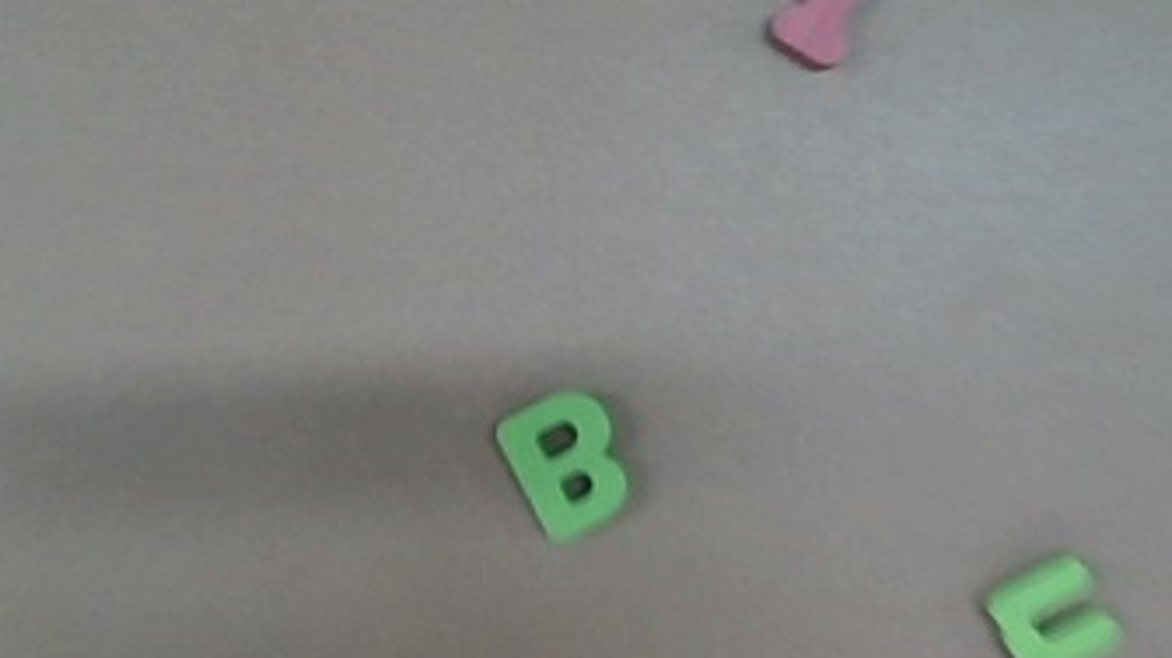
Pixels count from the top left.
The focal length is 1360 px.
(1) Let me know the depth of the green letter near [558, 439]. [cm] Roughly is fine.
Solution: 32cm
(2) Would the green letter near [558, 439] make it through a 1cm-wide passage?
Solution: No
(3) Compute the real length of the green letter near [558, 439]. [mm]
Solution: 32mm
